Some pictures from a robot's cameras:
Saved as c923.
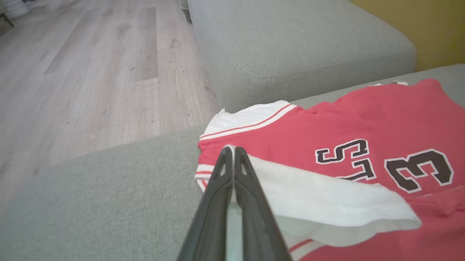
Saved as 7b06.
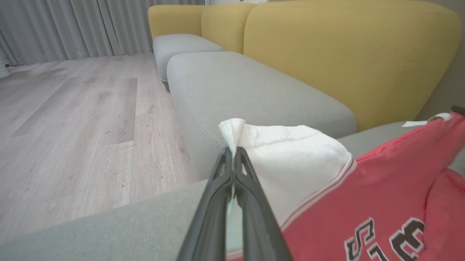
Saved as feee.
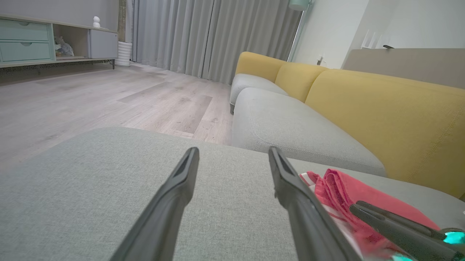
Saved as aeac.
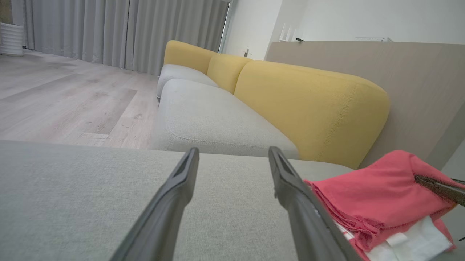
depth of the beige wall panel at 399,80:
29.3 inches
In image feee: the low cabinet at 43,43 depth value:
55.3 inches
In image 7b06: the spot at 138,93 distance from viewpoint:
60.0 inches
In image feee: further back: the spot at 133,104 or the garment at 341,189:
The spot at 133,104
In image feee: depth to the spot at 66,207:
7.5 inches
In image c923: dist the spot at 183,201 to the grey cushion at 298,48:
16.9 inches
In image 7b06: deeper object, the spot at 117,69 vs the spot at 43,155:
The spot at 117,69
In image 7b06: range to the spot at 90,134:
40.1 inches
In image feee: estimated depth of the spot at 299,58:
109.9 inches
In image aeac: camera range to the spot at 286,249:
8.6 inches
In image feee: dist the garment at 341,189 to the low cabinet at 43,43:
89.4 inches
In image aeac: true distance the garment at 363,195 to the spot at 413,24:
45.2 inches
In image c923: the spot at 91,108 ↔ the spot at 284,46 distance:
35.6 inches
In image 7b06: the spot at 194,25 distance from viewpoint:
86.2 inches
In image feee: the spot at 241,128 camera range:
31.4 inches
